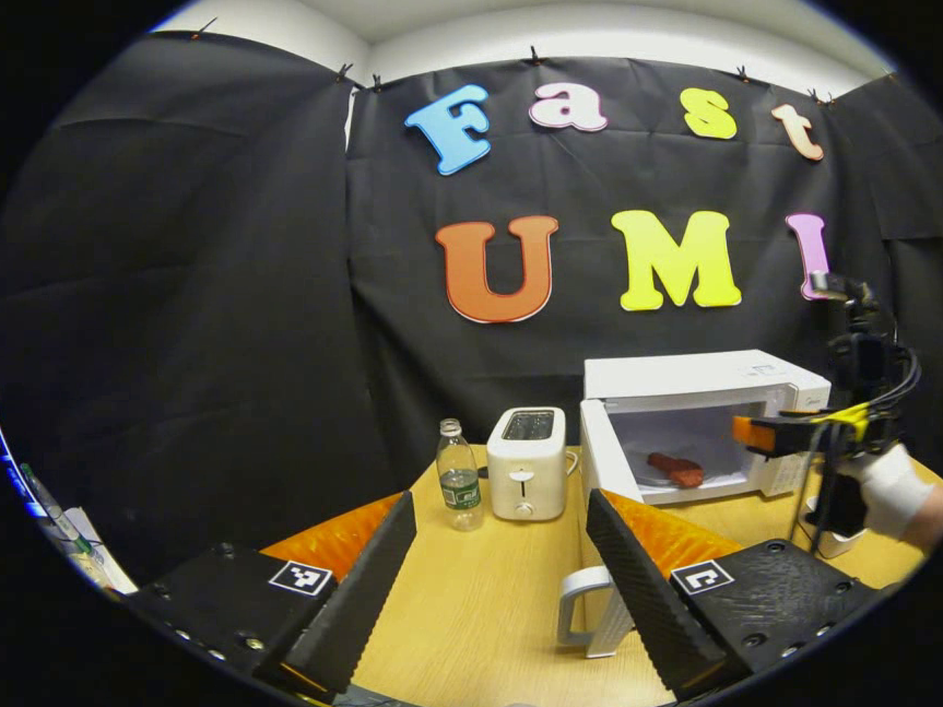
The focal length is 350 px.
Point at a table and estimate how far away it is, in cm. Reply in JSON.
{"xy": [481, 601], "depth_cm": 32.1}
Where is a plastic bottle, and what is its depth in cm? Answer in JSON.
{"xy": [459, 475], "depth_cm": 46.4}
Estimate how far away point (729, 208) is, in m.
0.763
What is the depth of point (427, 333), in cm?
84.7
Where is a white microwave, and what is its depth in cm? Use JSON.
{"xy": [699, 377], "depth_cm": 48.9}
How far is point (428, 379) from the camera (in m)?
0.867
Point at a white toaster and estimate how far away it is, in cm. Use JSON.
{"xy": [527, 462], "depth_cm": 47.5}
